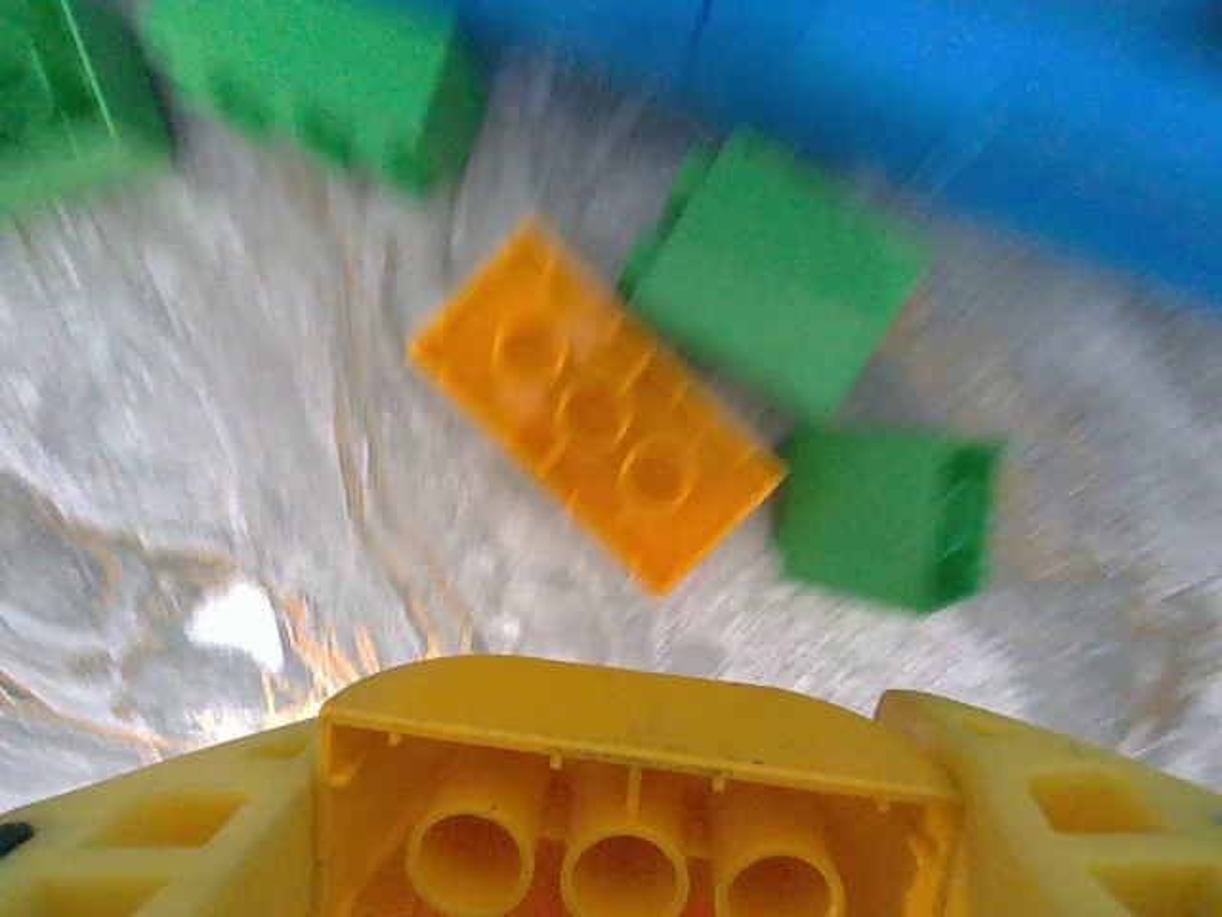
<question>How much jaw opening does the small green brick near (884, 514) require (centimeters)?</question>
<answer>The breadth of the small green brick near (884, 514) is about 3.8 centimeters.</answer>
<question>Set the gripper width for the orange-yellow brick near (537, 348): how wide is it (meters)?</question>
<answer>A grasp on the orange-yellow brick near (537, 348) requires a jaw opening of about 0.032 meters.</answer>
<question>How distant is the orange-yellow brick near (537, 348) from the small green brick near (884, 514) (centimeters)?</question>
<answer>The straight-line distance between the small green brick near (884, 514) and the orange-yellow brick near (537, 348) is 6.7 centimeters.</answer>
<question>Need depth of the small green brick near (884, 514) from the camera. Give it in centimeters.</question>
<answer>Seen from the camera, the small green brick near (884, 514) lies at a depth of 12.9 centimeters.</answer>
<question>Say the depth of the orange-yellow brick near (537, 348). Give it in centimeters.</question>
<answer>In camera coordinates, the orange-yellow brick near (537, 348) has a depth of 13.2 centimeters.</answer>
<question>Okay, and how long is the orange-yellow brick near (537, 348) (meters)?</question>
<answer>The physical length of the orange-yellow brick near (537, 348) comes to roughly 0.063 meters.</answer>
